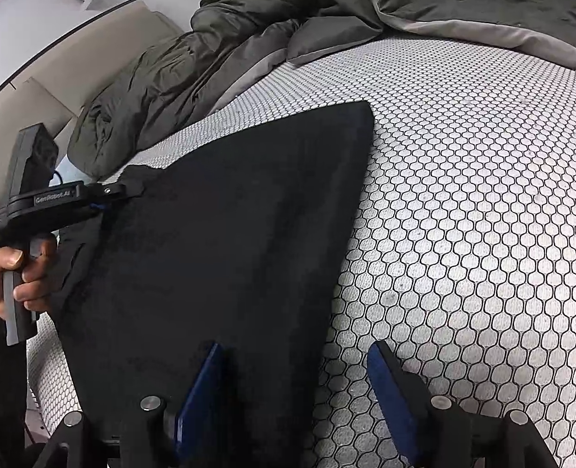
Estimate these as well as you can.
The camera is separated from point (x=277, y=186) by 7.8 in.
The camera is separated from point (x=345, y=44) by 16.3 in.
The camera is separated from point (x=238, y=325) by 5.7 in.
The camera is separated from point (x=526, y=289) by 4.4 in.
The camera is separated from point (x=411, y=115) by 8.8 in.
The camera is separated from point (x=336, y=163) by 7.6 in.
